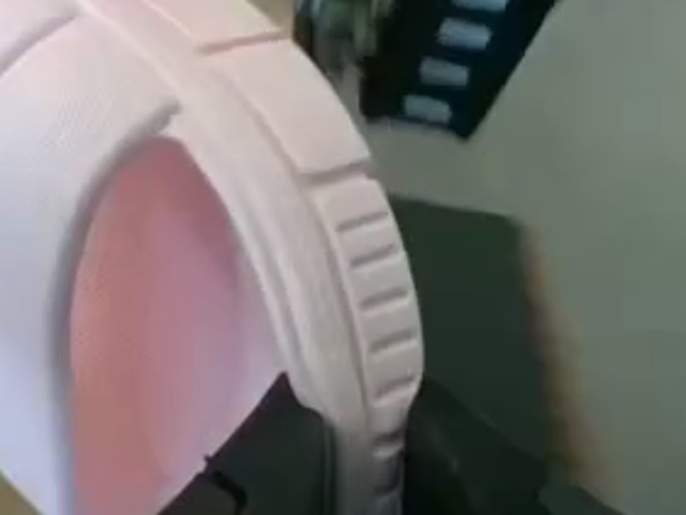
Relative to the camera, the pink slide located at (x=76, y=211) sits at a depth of 11.4 cm.
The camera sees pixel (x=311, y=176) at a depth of 9.8 cm.
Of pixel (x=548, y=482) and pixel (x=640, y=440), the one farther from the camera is pixel (x=640, y=440).
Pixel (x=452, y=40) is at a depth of 72.6 cm.
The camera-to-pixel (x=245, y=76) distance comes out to 10.9 cm.
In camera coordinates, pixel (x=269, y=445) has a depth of 8.1 cm.
